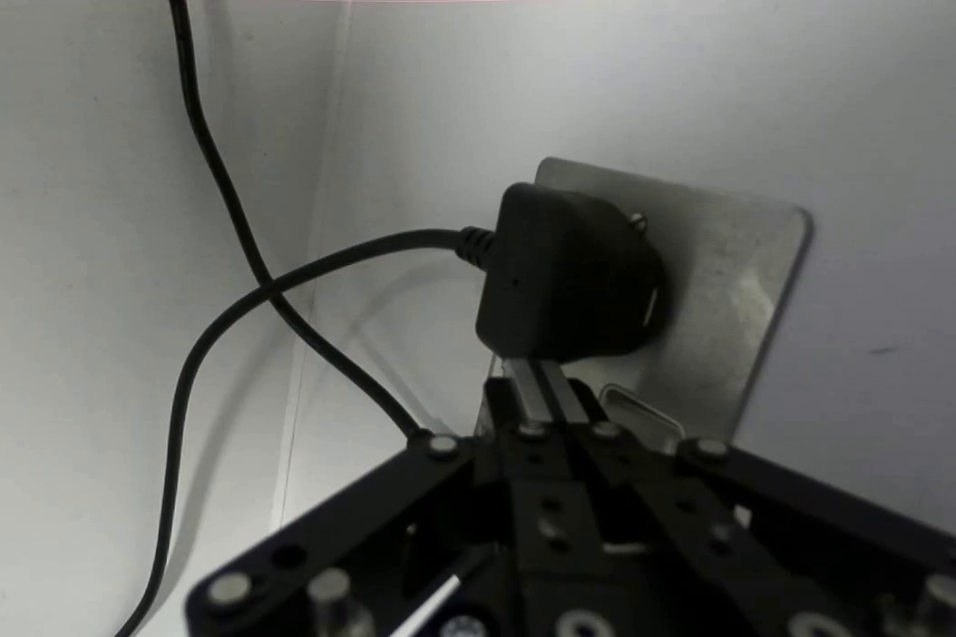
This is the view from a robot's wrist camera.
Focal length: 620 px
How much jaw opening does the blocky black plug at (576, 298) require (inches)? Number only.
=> 1.9
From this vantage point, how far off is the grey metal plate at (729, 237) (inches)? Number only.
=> 5.7
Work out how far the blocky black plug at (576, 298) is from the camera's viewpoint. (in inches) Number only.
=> 6.2
